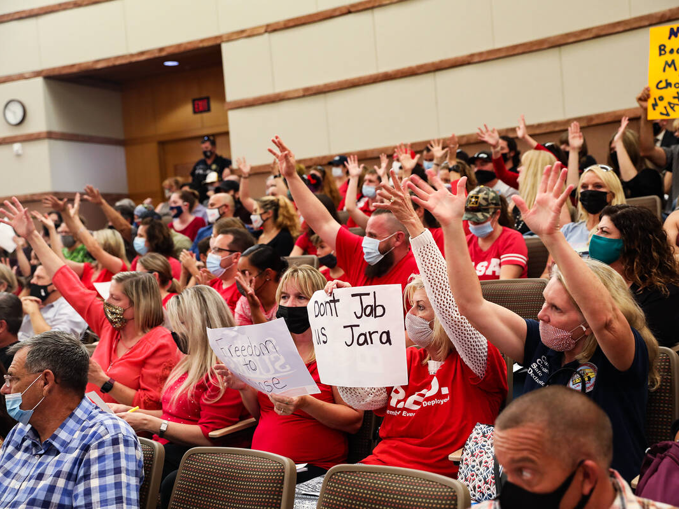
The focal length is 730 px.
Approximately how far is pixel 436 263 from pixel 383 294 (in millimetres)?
224

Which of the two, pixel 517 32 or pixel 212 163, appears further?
pixel 212 163

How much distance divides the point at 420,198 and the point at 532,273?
2.64m

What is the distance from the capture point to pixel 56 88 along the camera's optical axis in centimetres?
1144

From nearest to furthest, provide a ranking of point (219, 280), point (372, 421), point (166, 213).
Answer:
point (372, 421), point (219, 280), point (166, 213)

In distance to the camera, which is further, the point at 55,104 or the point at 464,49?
the point at 55,104

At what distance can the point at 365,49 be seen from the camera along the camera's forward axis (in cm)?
876

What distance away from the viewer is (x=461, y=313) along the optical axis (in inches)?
94.2

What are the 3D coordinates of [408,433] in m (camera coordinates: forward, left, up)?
(2.60, -0.25, -0.64)

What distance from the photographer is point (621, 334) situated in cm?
211

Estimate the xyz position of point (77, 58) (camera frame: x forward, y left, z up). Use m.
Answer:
(11.05, 3.98, 2.97)

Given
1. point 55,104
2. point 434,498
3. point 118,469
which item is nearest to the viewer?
point 434,498

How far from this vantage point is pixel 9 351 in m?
2.68

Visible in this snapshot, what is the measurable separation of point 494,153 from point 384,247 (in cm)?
286

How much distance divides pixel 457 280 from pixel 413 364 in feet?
1.75

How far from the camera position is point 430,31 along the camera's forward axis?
8.29 m

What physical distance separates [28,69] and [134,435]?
1048cm

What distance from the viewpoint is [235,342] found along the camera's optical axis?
9.65 feet

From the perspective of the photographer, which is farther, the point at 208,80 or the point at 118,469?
the point at 208,80

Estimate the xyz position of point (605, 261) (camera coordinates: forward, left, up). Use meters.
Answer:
(3.24, -1.19, -0.03)

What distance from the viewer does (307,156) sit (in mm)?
9280

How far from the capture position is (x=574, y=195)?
17.9 feet

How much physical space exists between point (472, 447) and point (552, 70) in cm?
617
